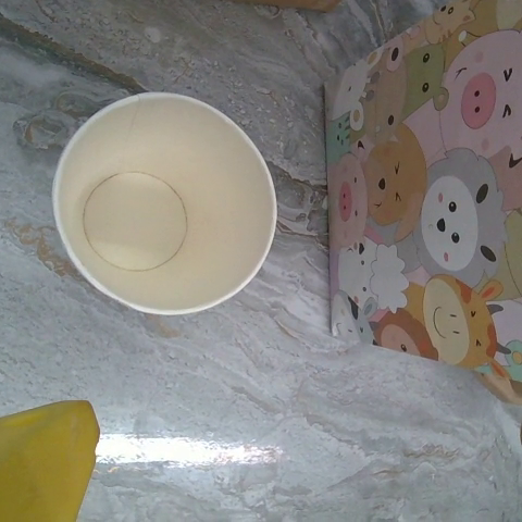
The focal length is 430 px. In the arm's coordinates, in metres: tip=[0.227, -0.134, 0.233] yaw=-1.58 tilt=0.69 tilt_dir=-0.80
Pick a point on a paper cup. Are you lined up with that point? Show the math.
Paper cup: pixel (163, 196)
Where the gripper would land if lowered straight down: (140, 319)
Gap right in the picture ≈ 0.009 m
Gap up in the picture ≈ 0.080 m
Picture right, in the arm's axes = (cos(yaw), sin(yaw)) = (cos(-1.58), sin(-1.58)) = (-0.009, -1.000)
Picture up, in the arm's axes = (-sin(yaw), cos(yaw)) = (1.000, -0.009)
Move = gap right × picture right + gap up × picture up = 0.009 × (-0.009, -1.000) + 0.080 × (1.000, -0.009) = (0.080, -0.010) m
Goal = tip + move = (0.227, -0.134) + (0.080, -0.010) = (0.307, -0.144) m
Length of the move = √(0.080² + (-0.010)²) = 0.081 m
Lined up (within 0.02 m)? 0.081 ≥ 0.02, so no
